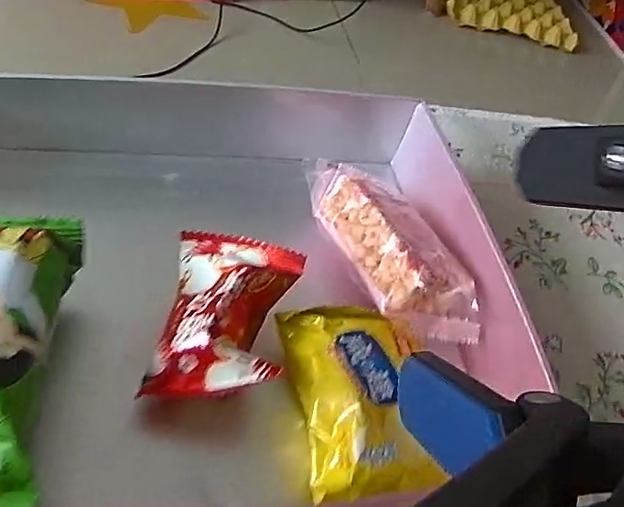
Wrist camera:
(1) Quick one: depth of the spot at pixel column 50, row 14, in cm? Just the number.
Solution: 92.3
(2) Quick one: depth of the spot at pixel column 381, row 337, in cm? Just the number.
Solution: 26.2
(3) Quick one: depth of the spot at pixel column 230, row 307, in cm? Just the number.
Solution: 23.9
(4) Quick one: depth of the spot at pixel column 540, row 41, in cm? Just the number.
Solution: 120.2
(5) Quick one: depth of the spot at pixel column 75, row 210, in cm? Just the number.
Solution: 28.7
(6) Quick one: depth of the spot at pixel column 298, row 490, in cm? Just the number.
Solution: 23.4
